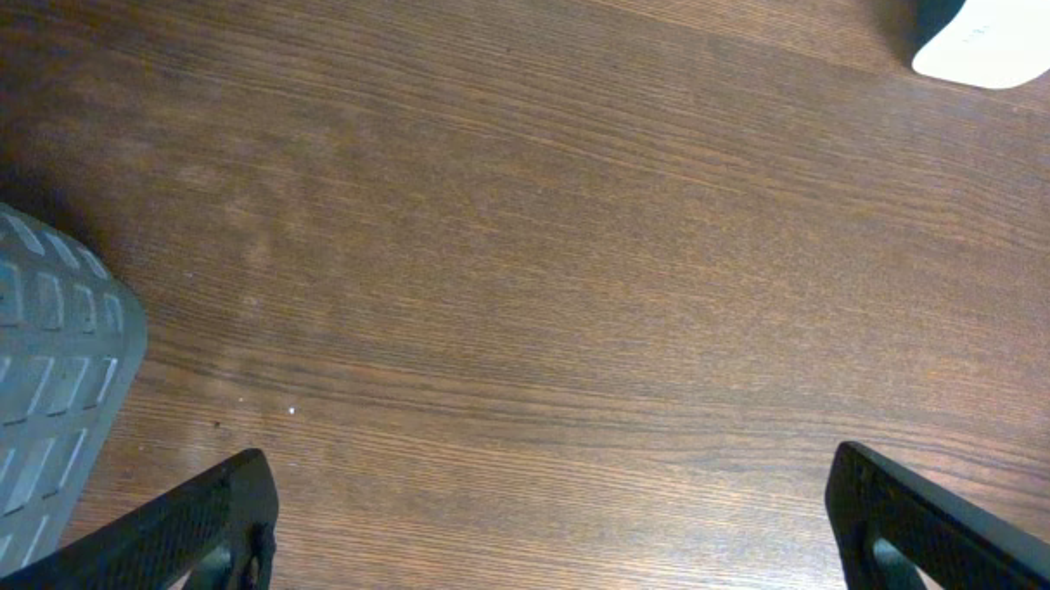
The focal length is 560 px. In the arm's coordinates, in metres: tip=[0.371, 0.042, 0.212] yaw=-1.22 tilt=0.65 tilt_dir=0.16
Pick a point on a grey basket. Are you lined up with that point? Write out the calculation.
Grey basket: pixel (71, 312)
Going straight down, the gripper lands at: (495, 409)
Offset right in the picture ≈ -0.164 m
Offset up in the picture ≈ 0.040 m
Picture right, in the arm's axes = (cos(yaw), sin(yaw)) = (cos(-1.22), sin(-1.22)) = (0.344, -0.939)
Picture up, in the arm's axes = (-sin(yaw), cos(yaw)) = (0.939, 0.344)
Move = offset right × picture right + offset up × picture up = -0.164 × (0.344, -0.939) + 0.040 × (0.939, 0.344) = (-0.019, 0.168) m
Target = tip + move = (0.371, 0.042) + (-0.019, 0.168) = (0.352, 0.210) m
Distance to move = √((-0.019)² + 0.168²) = 0.169 m
Lined up (within 0.02 m)? 0.169 ≥ 0.02, so no
